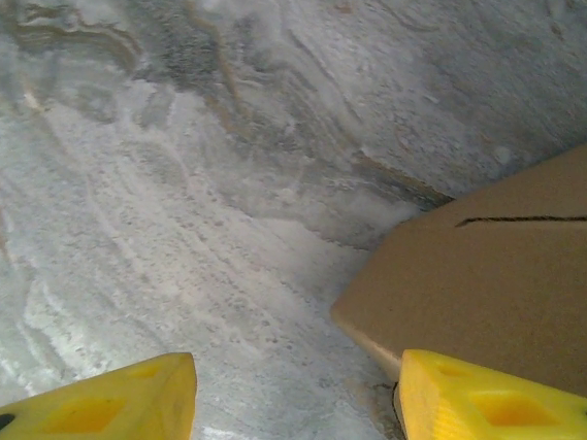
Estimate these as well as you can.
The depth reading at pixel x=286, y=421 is 20.6 cm.
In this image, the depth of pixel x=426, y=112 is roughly 22.0 cm.
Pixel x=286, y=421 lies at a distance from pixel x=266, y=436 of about 1.2 cm.
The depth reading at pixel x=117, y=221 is 18.7 cm.
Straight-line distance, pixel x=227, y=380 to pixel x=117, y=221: 9.4 cm.
